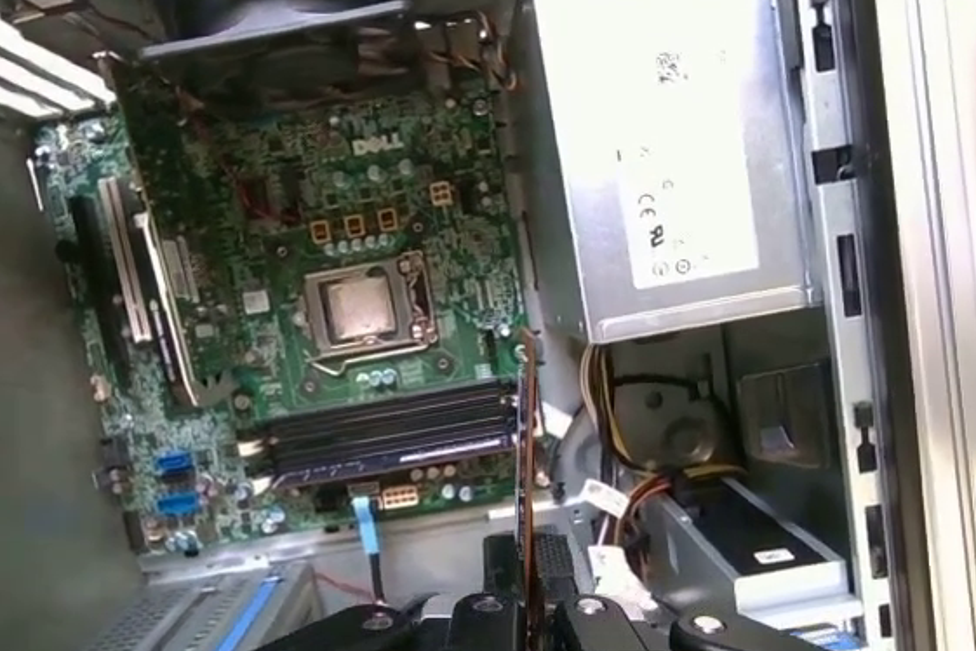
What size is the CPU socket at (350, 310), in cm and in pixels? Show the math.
True span ≈ 6.7 cm
Edges: (307, 317), (429, 298)
Apparent span = √((429 − 307)² + (317 − 298)²) = 123 px
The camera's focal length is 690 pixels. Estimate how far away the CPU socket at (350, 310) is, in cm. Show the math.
Depth = focal length × true span / apparent span = 690 × 6.7 / 123 = 37.6 cm
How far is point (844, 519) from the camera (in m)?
0.243
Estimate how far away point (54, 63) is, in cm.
29.6
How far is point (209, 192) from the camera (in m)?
0.368
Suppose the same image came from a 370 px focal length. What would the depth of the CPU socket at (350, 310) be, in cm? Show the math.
Depth = focal length × true span / apparent span = 370 × 6.7 / 123 = 20.2 cm
